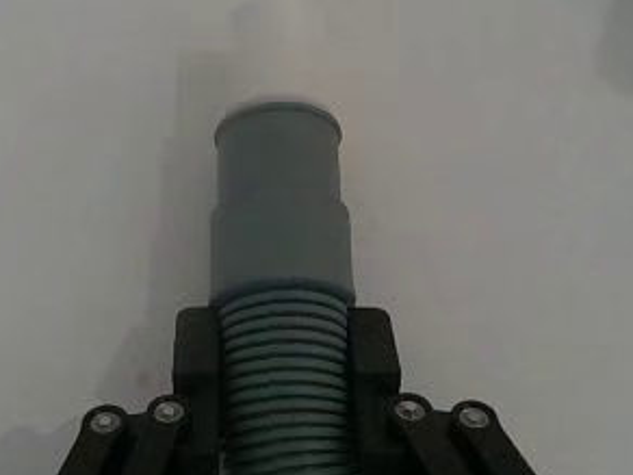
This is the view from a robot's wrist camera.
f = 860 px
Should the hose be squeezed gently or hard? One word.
Gently

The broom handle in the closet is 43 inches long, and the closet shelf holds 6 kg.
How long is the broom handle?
43 inches

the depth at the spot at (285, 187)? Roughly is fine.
15 cm

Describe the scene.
A black two-fingered gripper holds a grey ribbed hose with a smooth, stepped end. Behind it is a plain, pale surface with soft shadows.

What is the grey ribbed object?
A flexible hose with a smooth end

